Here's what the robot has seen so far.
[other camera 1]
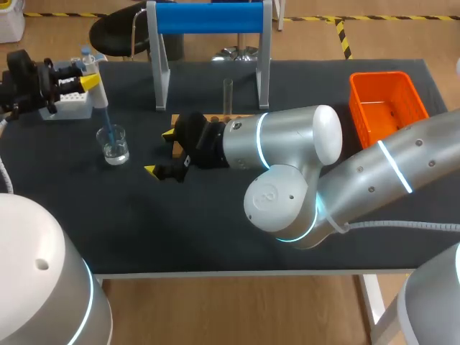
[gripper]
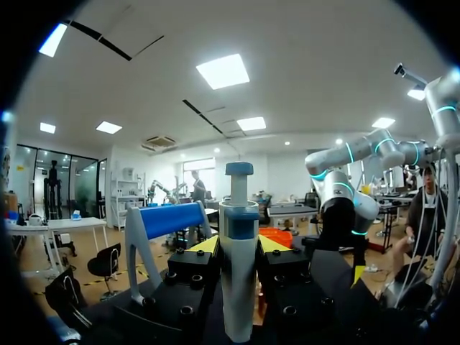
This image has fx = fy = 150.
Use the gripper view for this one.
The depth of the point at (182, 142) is 4.4m.
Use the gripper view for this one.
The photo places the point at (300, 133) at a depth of 3.8m.
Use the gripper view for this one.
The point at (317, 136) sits 4.0m from the camera.
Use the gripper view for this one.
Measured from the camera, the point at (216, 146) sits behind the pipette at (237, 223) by 4.6m.
